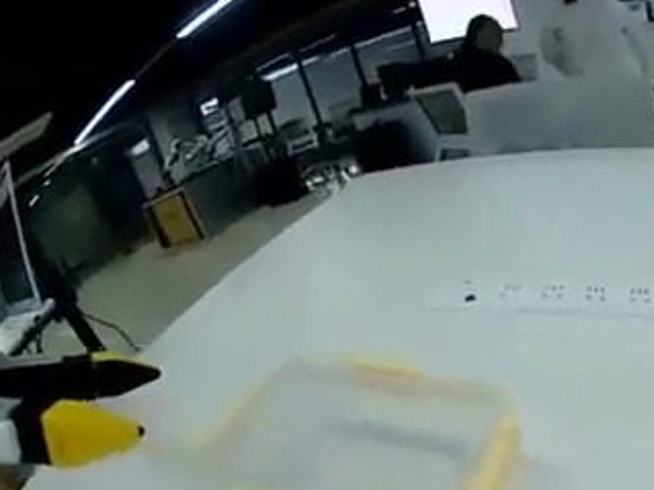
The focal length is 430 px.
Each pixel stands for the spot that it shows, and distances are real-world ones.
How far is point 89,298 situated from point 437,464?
5069mm

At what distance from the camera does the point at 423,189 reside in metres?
0.836

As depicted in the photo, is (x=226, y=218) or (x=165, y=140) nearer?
(x=226, y=218)

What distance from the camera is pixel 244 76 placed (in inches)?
192.62

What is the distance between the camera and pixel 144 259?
4890mm

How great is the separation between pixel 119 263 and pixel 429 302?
5683 mm

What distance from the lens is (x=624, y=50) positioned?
1.368 m

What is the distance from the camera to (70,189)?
16.120 ft

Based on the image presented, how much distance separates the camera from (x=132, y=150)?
5355 mm

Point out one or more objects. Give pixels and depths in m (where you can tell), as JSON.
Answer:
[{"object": "container", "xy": [363, 466], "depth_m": 0.270}, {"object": "latch", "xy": [486, 478]}]

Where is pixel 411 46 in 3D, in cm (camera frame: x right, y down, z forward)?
(71.6, -201.7, 393.4)

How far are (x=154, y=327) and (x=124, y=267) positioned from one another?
8.837 feet

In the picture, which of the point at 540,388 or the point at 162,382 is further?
the point at 162,382

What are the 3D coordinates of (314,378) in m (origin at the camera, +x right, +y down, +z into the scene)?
(-0.013, 0.123, 0.390)

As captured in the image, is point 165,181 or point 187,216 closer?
point 187,216

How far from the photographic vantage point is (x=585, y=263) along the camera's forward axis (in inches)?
15.66

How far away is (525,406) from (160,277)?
12.806ft

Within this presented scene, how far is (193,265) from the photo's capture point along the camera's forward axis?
11.939ft
